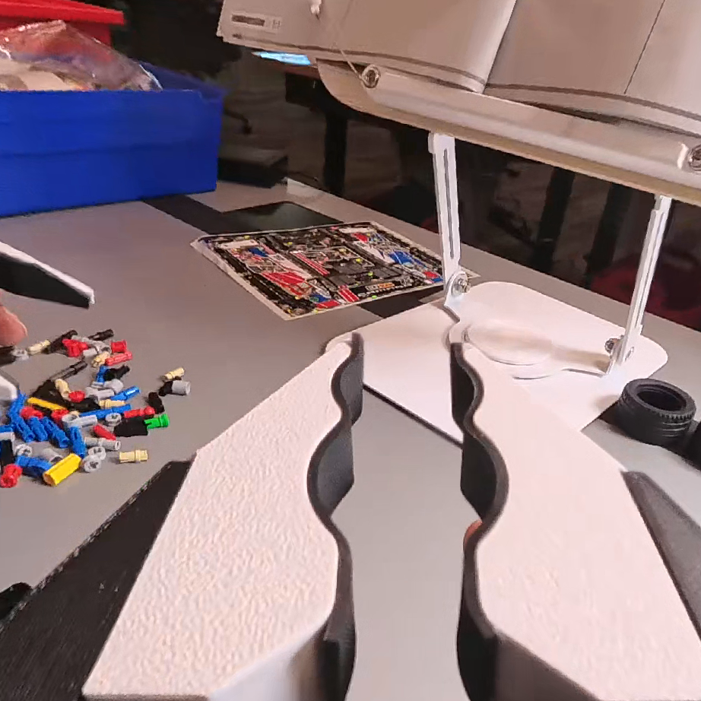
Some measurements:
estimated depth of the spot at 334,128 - 2.556 meters
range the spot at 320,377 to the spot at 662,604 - 0.070 meters
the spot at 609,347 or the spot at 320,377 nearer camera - The spot at 320,377
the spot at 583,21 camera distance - 0.290 meters
